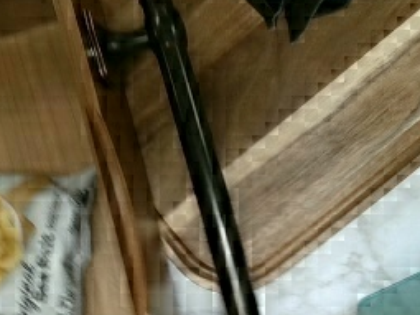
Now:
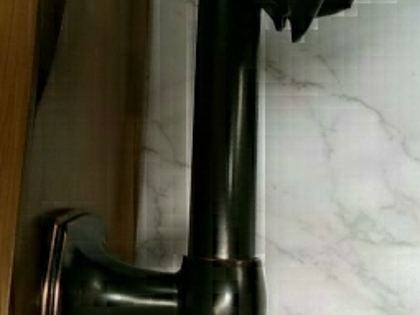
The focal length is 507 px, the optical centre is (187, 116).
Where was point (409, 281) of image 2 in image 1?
out of view
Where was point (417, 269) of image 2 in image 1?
out of view
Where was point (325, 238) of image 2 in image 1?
out of view
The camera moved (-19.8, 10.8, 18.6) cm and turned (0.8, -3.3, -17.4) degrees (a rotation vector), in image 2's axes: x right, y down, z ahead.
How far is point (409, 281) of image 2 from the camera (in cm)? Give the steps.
Same point in image 1: out of view, so can't triangulate
Depth ≈ 22.0 cm
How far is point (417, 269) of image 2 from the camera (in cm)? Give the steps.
Same point in image 1: out of view, so can't triangulate
Depth ≈ 22.0 cm
